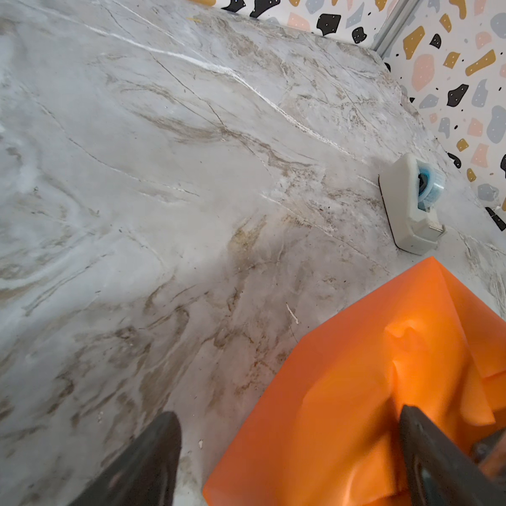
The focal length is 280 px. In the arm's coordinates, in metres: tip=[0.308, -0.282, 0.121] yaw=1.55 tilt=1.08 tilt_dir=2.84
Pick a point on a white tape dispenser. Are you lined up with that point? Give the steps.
White tape dispenser: pixel (410, 205)
Where the gripper would land if it went straight down: (290, 424)
Error right in the picture ≈ 0.200 m
Error up in the picture ≈ 0.227 m
Picture right, in the arm's axes = (cos(yaw), sin(yaw)) = (cos(1.55), sin(1.55)) = (0.021, 1.000)
Picture up, in the arm's axes = (-sin(yaw), cos(yaw)) = (-1.000, 0.021)
Move = error right × picture right + error up × picture up = 0.200 × (0.021, 1.000) + 0.227 × (-1.000, 0.021) = (-0.223, 0.205) m
Goal = tip + move = (0.308, -0.282) + (-0.223, 0.205) = (0.085, -0.077) m
Length of the move = √((-0.223)² + 0.205²) = 0.303 m
Lined up (within 0.02 m)? 0.303 ≥ 0.02, so no
